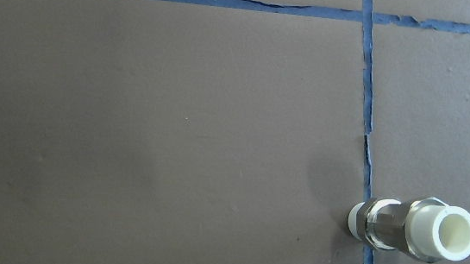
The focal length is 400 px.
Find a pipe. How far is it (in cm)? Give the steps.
Pixel: (430, 229)
Opposite edges: (412, 200), (412, 256)
Apparent size = 256 − 200 = 56 px
Actual size ≈ 3.6 cm
Depth = focal length × actual size ÷ apparent size = 400 × 3.6 ÷ 56 = 25.7 cm
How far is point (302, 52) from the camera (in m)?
0.342
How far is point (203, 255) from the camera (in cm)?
31.1
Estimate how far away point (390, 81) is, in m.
0.354
